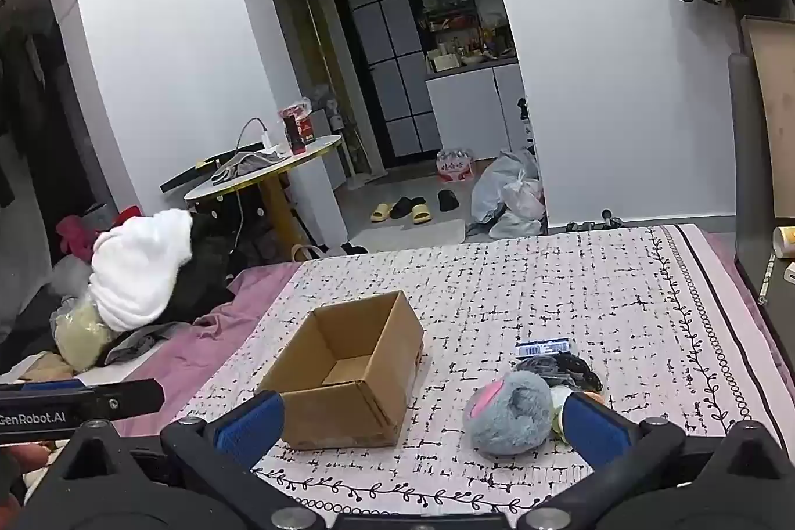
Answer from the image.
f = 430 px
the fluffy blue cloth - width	9.3 cm
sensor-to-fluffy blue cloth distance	40.7 cm
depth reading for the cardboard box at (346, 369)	63.7 cm
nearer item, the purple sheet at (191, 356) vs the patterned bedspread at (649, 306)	the patterned bedspread
